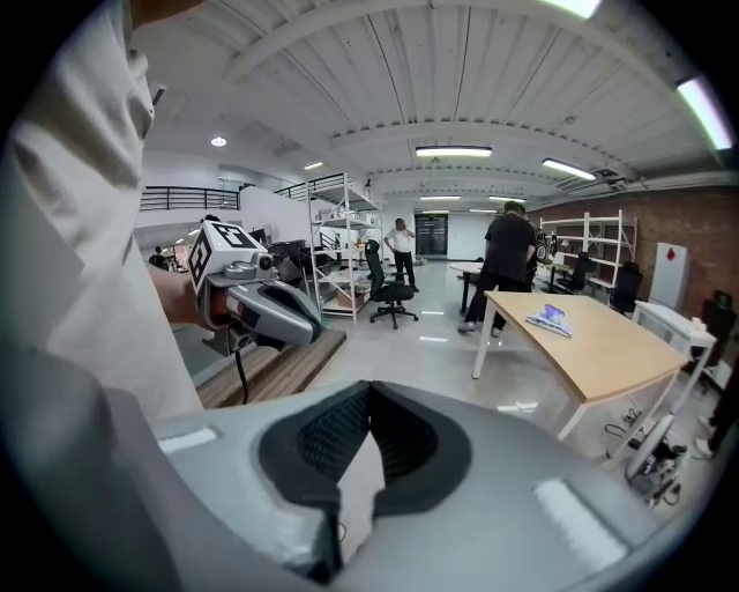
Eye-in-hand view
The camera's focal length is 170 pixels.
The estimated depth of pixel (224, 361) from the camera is 128.3 centimetres.
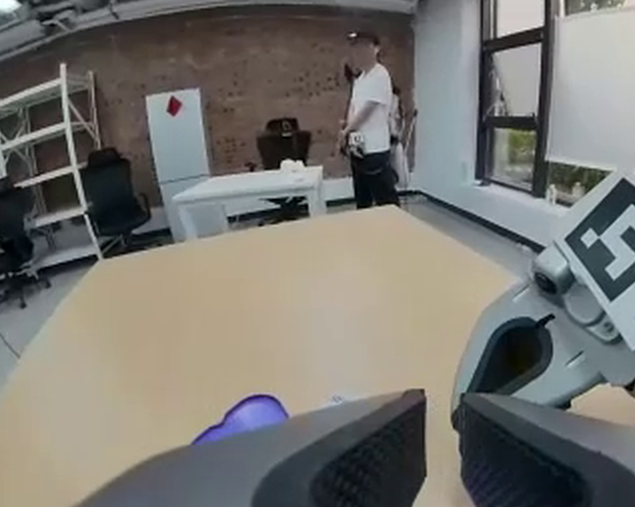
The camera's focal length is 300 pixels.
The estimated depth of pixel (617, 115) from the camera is 134.9 centimetres.
